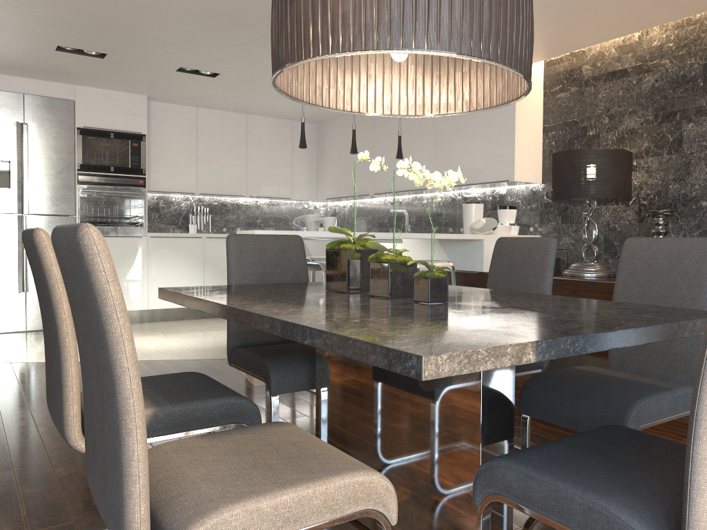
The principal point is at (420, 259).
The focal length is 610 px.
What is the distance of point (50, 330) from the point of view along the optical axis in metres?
1.57

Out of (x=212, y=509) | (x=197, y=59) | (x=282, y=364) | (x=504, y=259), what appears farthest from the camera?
(x=197, y=59)

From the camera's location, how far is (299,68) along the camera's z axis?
66.9 inches

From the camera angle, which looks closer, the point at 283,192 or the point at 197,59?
the point at 197,59

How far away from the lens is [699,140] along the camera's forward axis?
4.31m

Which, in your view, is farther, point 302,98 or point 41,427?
point 41,427

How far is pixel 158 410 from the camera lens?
1.62 meters

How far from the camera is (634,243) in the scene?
2295mm

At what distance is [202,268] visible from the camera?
7.05 meters

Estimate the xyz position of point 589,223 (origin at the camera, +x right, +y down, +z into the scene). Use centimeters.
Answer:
(141, -30, 506)

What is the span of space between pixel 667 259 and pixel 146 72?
207 inches

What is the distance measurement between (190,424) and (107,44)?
14.2 ft

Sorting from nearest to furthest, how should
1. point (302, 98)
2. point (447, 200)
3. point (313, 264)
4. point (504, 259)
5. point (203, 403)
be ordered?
point (203, 403) → point (302, 98) → point (504, 259) → point (313, 264) → point (447, 200)

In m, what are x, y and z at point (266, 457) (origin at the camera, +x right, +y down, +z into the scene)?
(-0.32, 0.41, 1.25)

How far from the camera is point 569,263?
5.23 metres

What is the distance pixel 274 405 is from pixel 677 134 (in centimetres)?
357

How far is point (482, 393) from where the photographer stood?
153 centimetres

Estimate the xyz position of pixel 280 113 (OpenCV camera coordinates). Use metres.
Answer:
(-1.73, -1.80, 7.51)

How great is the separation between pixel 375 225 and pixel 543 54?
3.30 metres

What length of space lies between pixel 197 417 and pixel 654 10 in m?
3.85

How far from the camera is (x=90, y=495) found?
7.26 feet

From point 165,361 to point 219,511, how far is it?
3.98 metres

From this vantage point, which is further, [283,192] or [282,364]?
[283,192]
